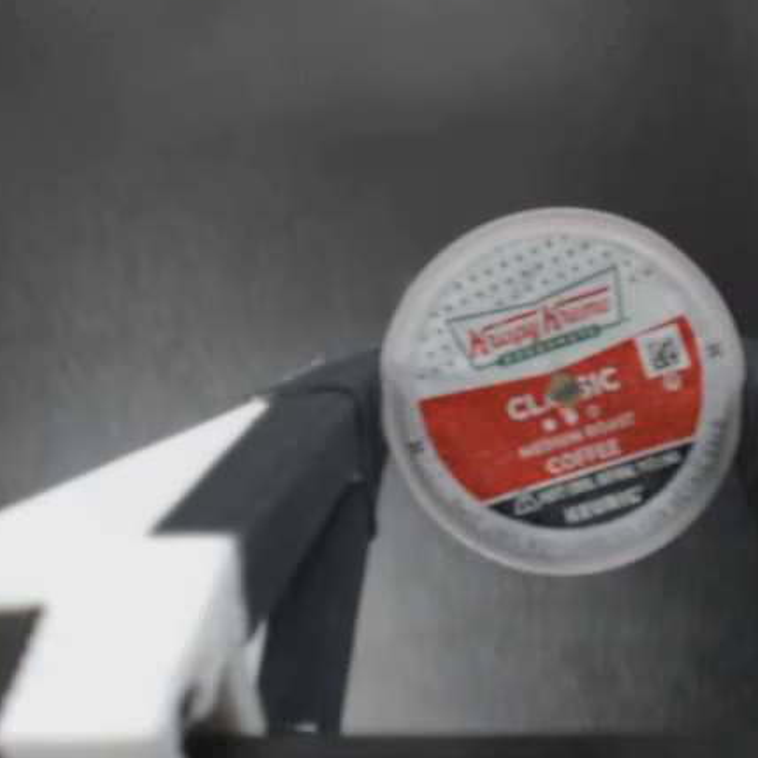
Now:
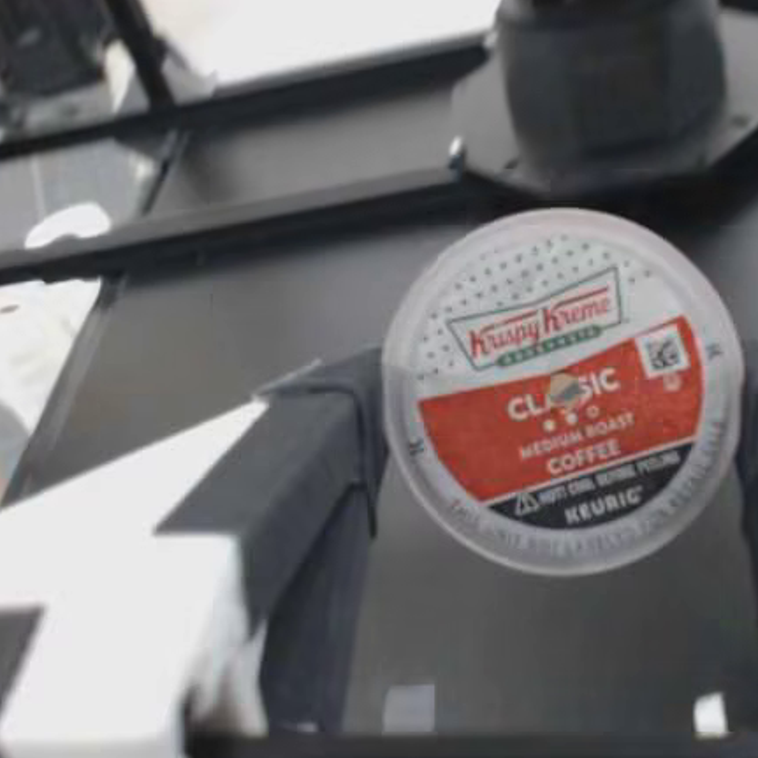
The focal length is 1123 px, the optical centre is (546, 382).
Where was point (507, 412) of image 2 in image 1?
moved
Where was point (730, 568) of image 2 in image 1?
out of view
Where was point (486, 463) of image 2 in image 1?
moved
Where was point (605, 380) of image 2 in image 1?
moved
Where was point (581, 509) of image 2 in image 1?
moved
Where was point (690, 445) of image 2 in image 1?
moved
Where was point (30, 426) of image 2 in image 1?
out of view
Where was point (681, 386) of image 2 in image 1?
moved
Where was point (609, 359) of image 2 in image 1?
moved
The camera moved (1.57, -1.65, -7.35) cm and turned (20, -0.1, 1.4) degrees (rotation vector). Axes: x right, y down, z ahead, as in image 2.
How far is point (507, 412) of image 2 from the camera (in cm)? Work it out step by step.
In image 1: it moved, so can't triangulate
Depth by eye: about 11.7 cm
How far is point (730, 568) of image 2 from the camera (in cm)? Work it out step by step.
In image 1: out of view, so can't triangulate
Depth by eye: about 42.0 cm
